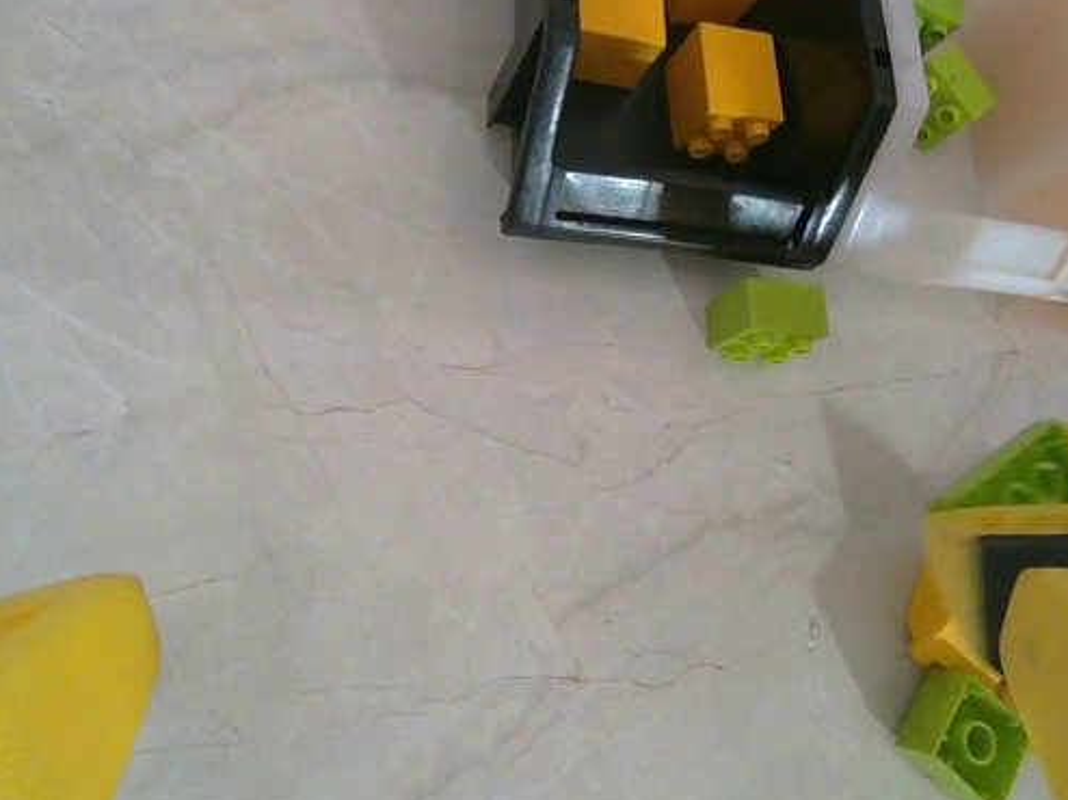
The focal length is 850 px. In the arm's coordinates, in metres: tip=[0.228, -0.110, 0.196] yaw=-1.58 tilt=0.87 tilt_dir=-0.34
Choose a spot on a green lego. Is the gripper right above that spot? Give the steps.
Green lego: at (960, 736)
Going straight down, the gripper lands at: (359, 618)
Offset right in the image ≈ 0.197 m
Offset up in the image ≈ -0.040 m
Image right, in the arm's axes = (cos(yaw), sin(yaw)) = (cos(-1.58), sin(-1.58)) = (-0.009, -1.000)
Image up, in the arm's axes = (-sin(yaw), cos(yaw)) = (1.000, -0.009)
Move = offset right · image right + offset up · image up = 0.197 · (-0.009, -1.000) + (-0.040) · (1.000, -0.009) = (-0.042, -0.197) m
Goal = tip + move = (0.228, -0.110) + (-0.042, -0.197) = (0.186, -0.307) m
Length of the move = √((-0.042)² + (-0.197)²) = 0.201 m
Lined up (within 0.02 m)? 0.201 ≥ 0.02, so no
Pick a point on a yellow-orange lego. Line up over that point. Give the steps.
Yellow-orange lego: at (721, 76)
Going straight down, the gripper lands at: (359, 618)
Offset right in the image ≈ 0.110 m
Offset up in the image ≈ 0.186 m
Image right, in the arm's axes = (cos(yaw), sin(yaw)) = (cos(-1.58), sin(-1.58)) = (-0.009, -1.000)
Image up, in the arm's axes = (-sin(yaw), cos(yaw)) = (1.000, -0.009)
Move = offset right · image right + offset up · image up = 0.110 · (-0.009, -1.000) + 0.186 · (1.000, -0.009) = (0.185, -0.112) m
Goal = tip + move = (0.228, -0.110) + (0.185, -0.112) = (0.413, -0.222) m
Length of the move = √(0.185² + (-0.112)²) = 0.216 m
Lined up before the move (within 0.02 m)? 0.216 ≥ 0.02, so no
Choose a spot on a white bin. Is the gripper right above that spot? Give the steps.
White bin: at (1047, 191)
Going straight down, the gripper lands at: (359, 618)
Offset right in the image ≈ 0.263 m
Offset up in the image ≈ 0.163 m
Image right, in the arm's axes = (cos(yaw), sin(yaw)) = (cos(-1.58), sin(-1.58)) = (-0.009, -1.000)
Image up, in the arm's axes = (-sin(yaw), cos(yaw)) = (1.000, -0.009)
Move = offset right · image right + offset up · image up = 0.263 · (-0.009, -1.000) + 0.163 · (1.000, -0.009) = (0.161, -0.264) m
Goal = tip + move = (0.228, -0.110) + (0.161, -0.264) = (0.389, -0.374) m
Length of the move = √(0.161² + (-0.264)²) = 0.309 m
Lined up (within 0.02 m)? 0.309 ≥ 0.02, so no
